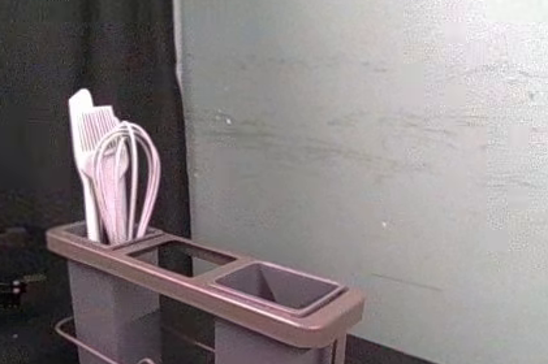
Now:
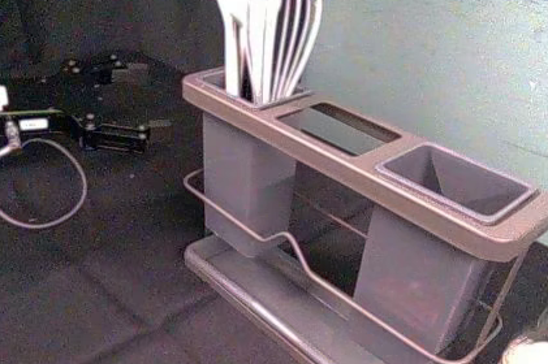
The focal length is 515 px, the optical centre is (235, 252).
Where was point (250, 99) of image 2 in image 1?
[107, 243]
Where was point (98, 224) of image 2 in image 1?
out of view
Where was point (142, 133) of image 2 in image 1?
[16, 287]
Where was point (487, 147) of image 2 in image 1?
[361, 281]
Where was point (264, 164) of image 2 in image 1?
[127, 300]
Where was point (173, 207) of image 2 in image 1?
[57, 360]
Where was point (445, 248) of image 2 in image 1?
[276, 346]
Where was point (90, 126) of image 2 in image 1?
out of view
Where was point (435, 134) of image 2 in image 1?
[315, 275]
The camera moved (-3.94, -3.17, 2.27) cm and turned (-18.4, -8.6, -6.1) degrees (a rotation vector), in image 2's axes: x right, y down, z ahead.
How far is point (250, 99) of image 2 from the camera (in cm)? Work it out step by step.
Same point in image 1: (107, 243)
Lens distortion: small
With the camera's turn undone = (107, 243) rotated by (18.4, 8.6, 6.1) degrees = (193, 63)
Disparity in x = 193 - 250 = -57 px
Pixels from centre = 193 - 235 = -42 px
Depth = (focal length * move right - pixels from centre * move ahead) / disparity = (515 * (-3.94) - (-42) * 2.27) / (-57) = (-2029.1 - (-95.34)) / (-57) = -1933.76 / (-57) = 33.9 cm
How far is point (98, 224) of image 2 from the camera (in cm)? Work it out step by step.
Same point in image 1: out of view, so can't triangulate
Estimated depth ≈ 48.5 cm
